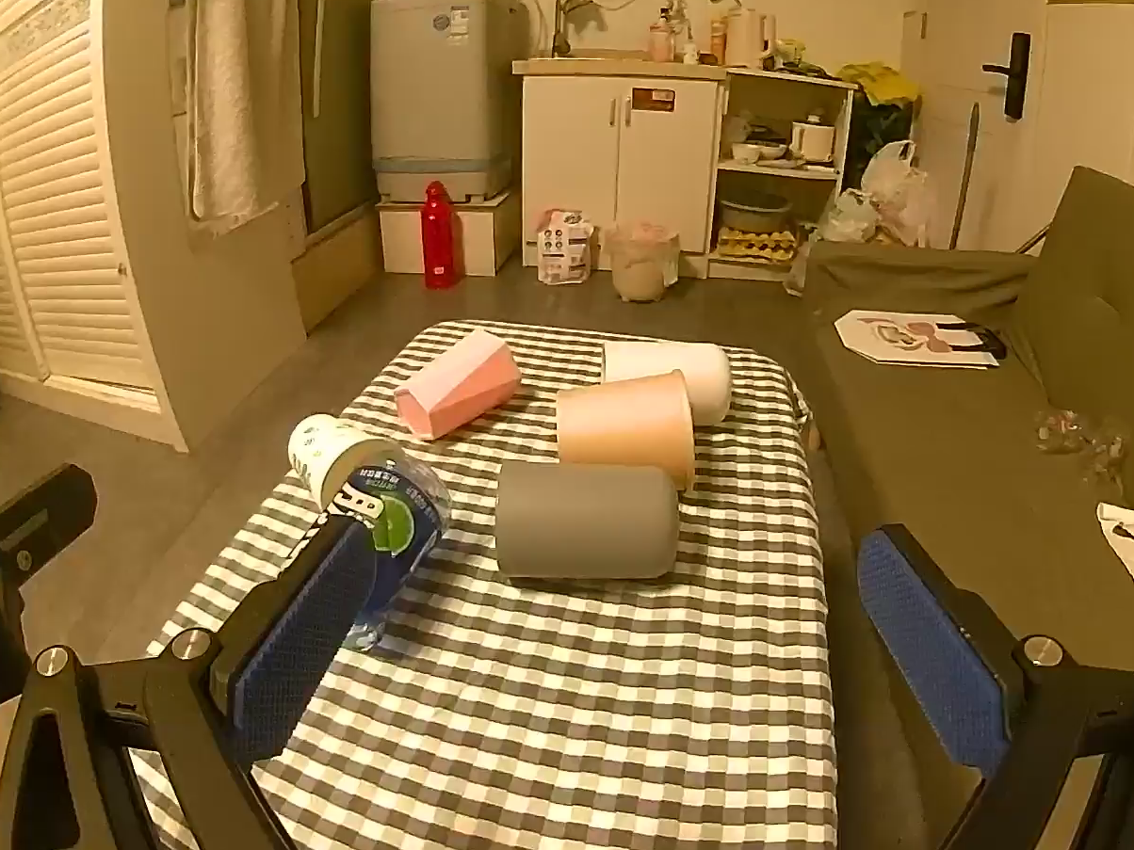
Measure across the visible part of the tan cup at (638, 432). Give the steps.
Physical size ≈ 8.8 cm
Endpoints: (557, 437), (693, 429)
Size in the image = √((693 - 557)² + (437 - 429)²) = 136 px
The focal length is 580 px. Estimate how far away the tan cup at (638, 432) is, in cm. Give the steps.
Distance = focal length × physical size / size in the image = 580 × 8.8 / 136 = 37.5 cm
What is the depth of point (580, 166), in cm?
204.0
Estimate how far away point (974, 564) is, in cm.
58.6
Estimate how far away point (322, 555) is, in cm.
8.5
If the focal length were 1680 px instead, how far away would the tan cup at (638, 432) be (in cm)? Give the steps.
Distance = focal length × physical size / size in the image = 1680 × 8.8 / 136 = 108.7 cm
